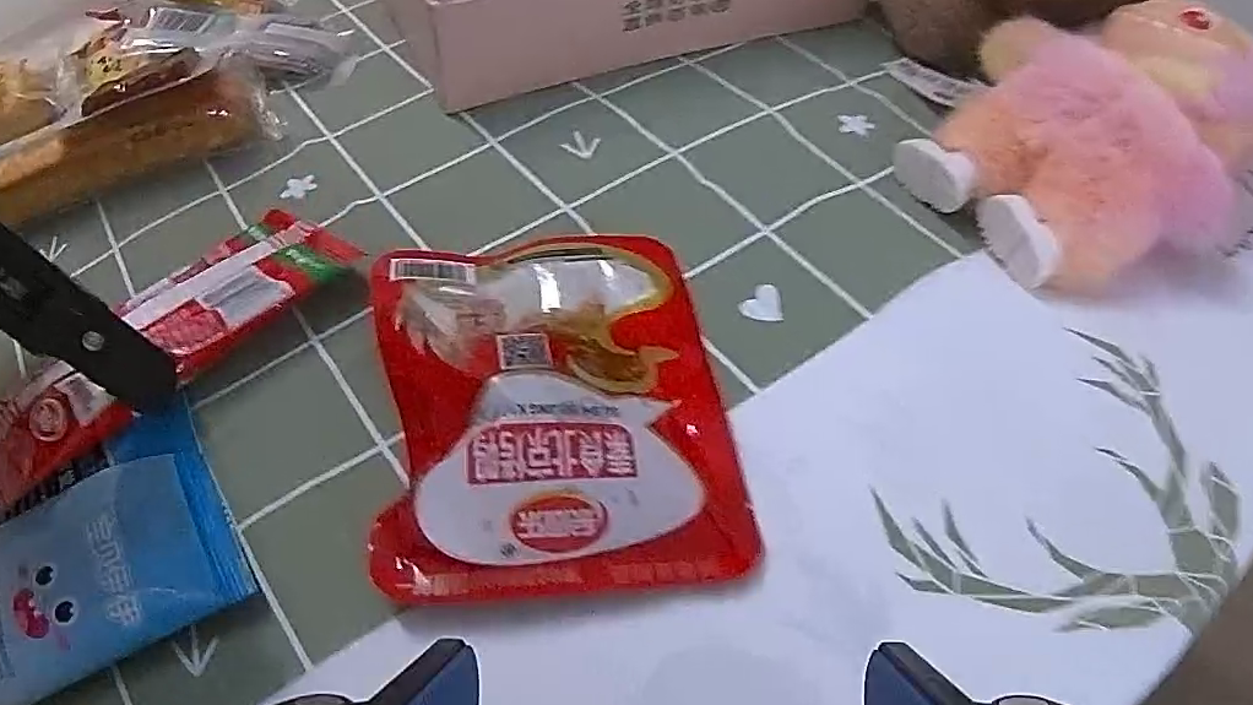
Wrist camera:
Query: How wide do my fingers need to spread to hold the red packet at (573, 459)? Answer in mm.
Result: 86 mm
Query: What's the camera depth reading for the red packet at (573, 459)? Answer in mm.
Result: 232 mm
